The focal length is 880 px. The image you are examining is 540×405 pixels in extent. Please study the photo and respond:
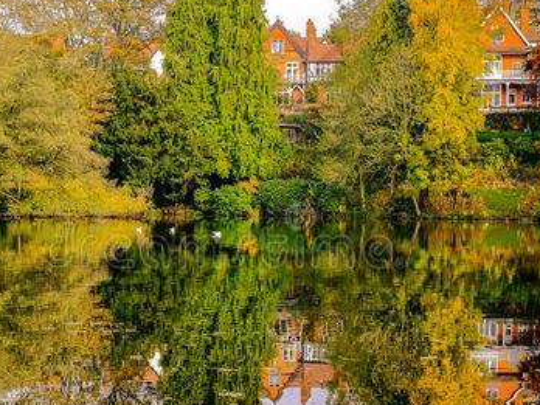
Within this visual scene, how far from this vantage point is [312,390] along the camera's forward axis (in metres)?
8.54

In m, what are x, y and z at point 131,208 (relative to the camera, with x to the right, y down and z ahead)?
(-7.28, 0.32, 46.00)

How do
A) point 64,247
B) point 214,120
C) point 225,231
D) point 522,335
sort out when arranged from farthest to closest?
point 214,120 → point 225,231 → point 64,247 → point 522,335

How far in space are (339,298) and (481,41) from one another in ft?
105

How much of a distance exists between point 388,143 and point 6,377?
37707 mm

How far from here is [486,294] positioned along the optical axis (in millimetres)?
15956

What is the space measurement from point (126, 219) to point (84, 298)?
30.4 metres

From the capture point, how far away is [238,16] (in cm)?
5230

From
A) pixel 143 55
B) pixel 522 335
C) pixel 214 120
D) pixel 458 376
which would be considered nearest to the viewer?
pixel 458 376

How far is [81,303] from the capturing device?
13.9 metres

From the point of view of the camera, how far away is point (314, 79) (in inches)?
3063

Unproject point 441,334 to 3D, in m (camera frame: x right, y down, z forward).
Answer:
(2.25, 1.73, 11.60)

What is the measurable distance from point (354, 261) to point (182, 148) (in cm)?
2870

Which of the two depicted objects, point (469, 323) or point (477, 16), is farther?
point (477, 16)

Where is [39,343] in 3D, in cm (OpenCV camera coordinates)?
(-274, 168, 1032)

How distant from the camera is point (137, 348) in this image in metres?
10.3

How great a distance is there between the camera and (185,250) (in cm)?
2476

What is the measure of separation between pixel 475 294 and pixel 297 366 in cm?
702

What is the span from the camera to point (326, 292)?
15.9 metres

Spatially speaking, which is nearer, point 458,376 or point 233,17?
point 458,376

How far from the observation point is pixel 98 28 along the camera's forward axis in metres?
58.8

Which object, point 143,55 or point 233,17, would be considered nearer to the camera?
point 233,17

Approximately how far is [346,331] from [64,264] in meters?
10.0
